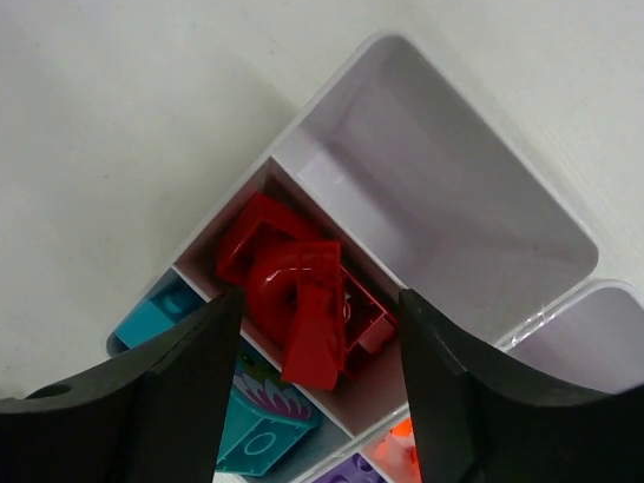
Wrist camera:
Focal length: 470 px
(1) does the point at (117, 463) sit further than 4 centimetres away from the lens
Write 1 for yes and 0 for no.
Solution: 1
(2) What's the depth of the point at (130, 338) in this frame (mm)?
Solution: 185 millimetres
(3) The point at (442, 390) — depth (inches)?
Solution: 3.5 inches
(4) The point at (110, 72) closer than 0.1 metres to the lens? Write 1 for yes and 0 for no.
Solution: 0
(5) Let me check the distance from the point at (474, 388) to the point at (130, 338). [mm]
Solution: 151 millimetres
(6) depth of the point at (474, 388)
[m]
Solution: 0.073 metres
